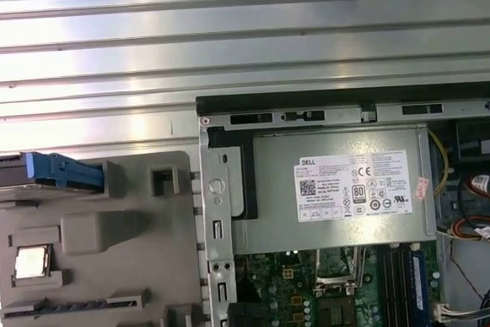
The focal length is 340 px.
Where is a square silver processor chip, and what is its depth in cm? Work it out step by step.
Position in the image: (32, 264)
Opposite edges: (15, 263), (48, 260)
Apparent span = √((48 − 15)² + (263 − 260)²) = 33 px
Actual span ≈ 3.6 cm
Distance from the camera = focal length × actual span / apparent span = 340 × 3.6 / 33 = 37.1 cm
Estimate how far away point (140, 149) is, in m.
0.377
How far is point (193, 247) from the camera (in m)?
0.369
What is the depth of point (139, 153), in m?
0.377
